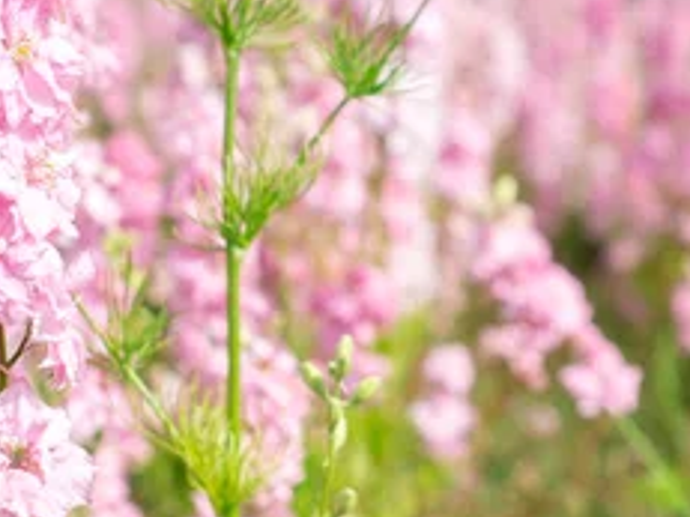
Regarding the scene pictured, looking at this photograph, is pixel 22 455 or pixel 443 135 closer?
pixel 22 455

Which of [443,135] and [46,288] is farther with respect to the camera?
[443,135]

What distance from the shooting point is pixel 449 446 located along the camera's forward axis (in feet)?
11.1

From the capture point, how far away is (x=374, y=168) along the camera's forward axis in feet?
11.5

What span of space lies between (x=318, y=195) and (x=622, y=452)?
252 cm

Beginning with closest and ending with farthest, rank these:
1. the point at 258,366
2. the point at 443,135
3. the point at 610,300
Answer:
1. the point at 258,366
2. the point at 443,135
3. the point at 610,300

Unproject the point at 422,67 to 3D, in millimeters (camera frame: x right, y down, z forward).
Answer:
(133, -327, 2991)

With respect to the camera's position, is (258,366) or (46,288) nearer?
(46,288)

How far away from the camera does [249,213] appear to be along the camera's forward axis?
1777 millimetres

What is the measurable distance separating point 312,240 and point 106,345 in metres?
1.44

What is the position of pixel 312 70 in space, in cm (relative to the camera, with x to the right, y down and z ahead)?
(-6, -33, 304)

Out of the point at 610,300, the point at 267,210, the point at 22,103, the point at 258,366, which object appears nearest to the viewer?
the point at 22,103

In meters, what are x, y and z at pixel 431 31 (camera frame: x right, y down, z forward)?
(0.15, -0.40, 3.04)

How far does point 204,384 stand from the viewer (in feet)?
7.77

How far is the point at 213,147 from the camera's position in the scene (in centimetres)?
247

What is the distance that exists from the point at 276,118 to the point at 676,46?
14.7ft

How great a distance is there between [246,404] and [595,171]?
5.85 metres

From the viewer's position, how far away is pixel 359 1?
3.13 meters

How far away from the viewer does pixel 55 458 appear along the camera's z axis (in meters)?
1.54

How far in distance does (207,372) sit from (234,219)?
2.26 feet

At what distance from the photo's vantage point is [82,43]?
6.01ft

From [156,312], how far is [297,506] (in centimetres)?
51

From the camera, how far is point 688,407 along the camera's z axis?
20.3 ft
